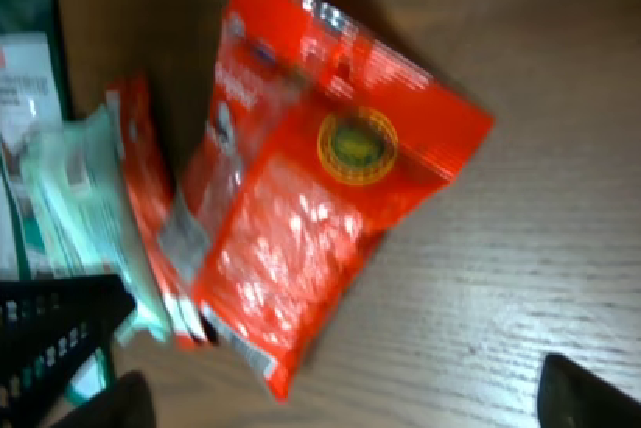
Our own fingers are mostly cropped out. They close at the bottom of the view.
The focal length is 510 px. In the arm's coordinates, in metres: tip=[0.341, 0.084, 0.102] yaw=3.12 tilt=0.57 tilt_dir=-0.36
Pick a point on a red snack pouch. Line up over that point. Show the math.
Red snack pouch: at (343, 136)
Spot straight below the gripper: (492, 250)
Error right in the image ≈ -0.050 m
Error up in the image ≈ 0.042 m
Image right, in the arm's axes = (cos(yaw), sin(yaw)) = (cos(3.12), sin(3.12)) = (-1.000, 0.022)
Image up, in the arm's axes = (-sin(yaw), cos(yaw)) = (-0.022, -1.000)
Move = error right × image right + error up × image up = -0.050 × (-1.000, 0.022) + 0.042 × (-0.022, -1.000) = (0.049, -0.043) m
Goal = tip + move = (0.341, 0.084) + (0.049, -0.043) = (0.390, 0.041) m
Distance to move = √(0.049² + (-0.043)²) = 0.065 m
Lined up already (within 0.02 m)? 0.065 ≥ 0.02, so no
